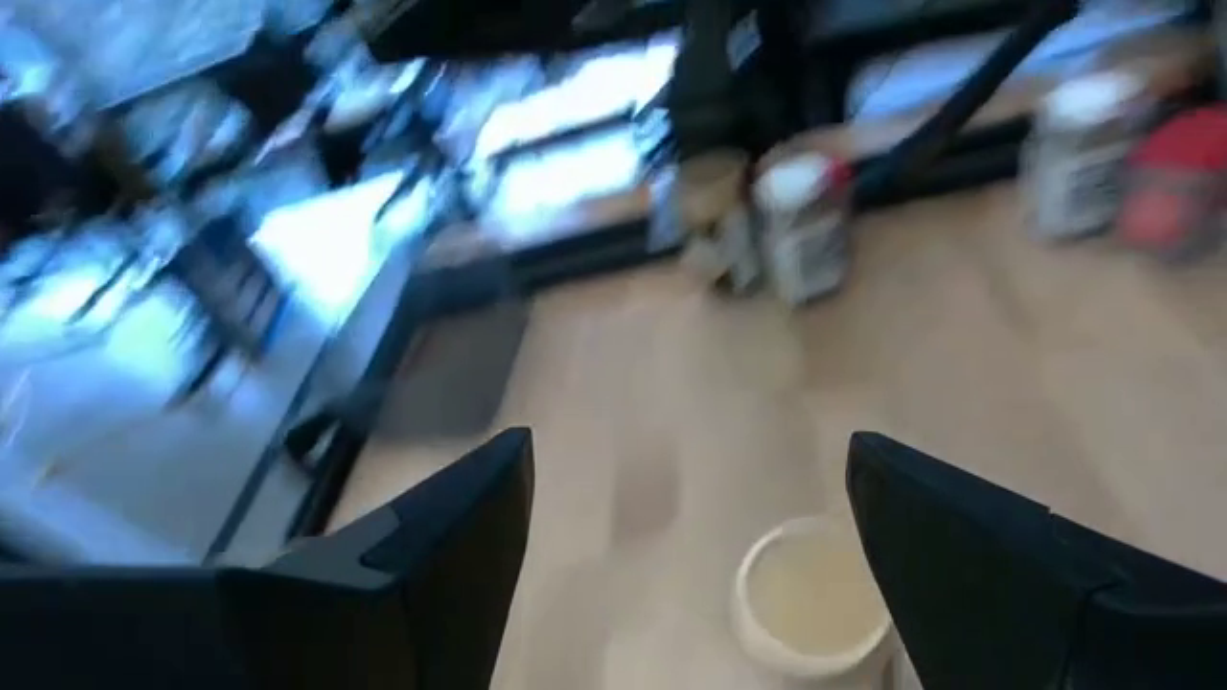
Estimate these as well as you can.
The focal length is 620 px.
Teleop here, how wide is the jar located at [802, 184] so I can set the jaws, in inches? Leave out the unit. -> 2.5
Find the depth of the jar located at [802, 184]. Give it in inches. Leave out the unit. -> 17.6
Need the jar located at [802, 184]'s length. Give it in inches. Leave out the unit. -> 4.4
